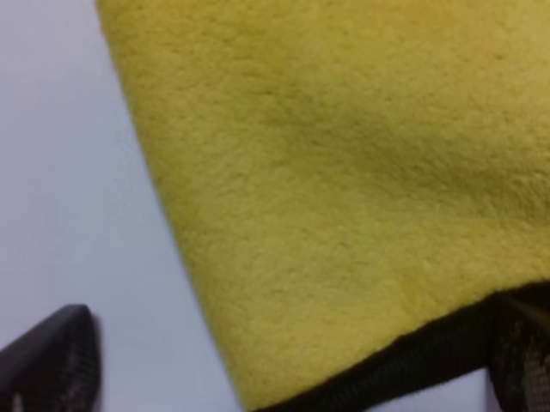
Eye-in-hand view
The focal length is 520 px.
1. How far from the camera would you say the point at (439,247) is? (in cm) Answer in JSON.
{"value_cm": 11.5}
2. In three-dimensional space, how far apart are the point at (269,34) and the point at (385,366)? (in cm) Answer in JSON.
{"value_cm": 7.5}
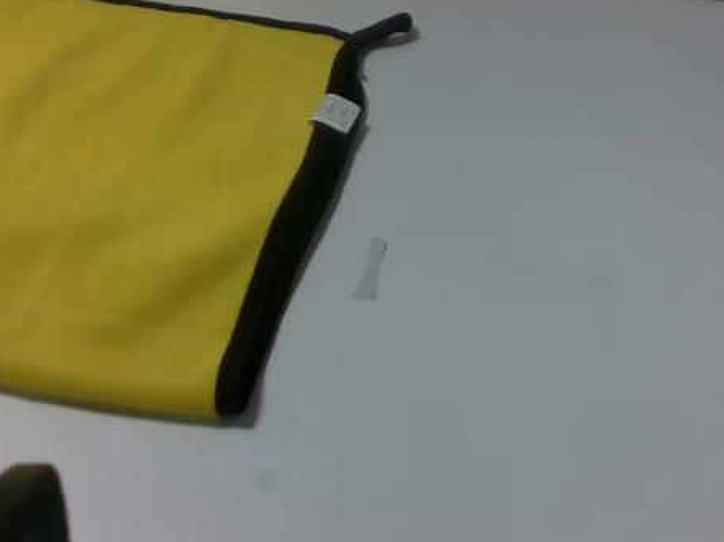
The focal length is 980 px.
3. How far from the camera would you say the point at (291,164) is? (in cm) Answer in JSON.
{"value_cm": 49.8}
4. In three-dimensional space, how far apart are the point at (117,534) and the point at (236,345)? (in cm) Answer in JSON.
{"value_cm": 8.9}
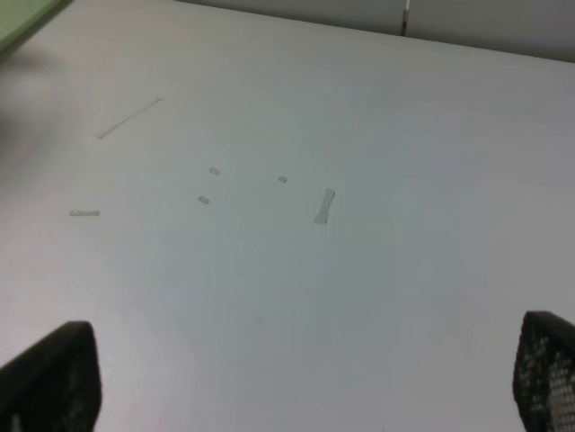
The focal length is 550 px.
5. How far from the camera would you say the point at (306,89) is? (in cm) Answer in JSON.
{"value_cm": 58.2}
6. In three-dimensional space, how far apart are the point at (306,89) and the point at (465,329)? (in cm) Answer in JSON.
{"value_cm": 30.6}
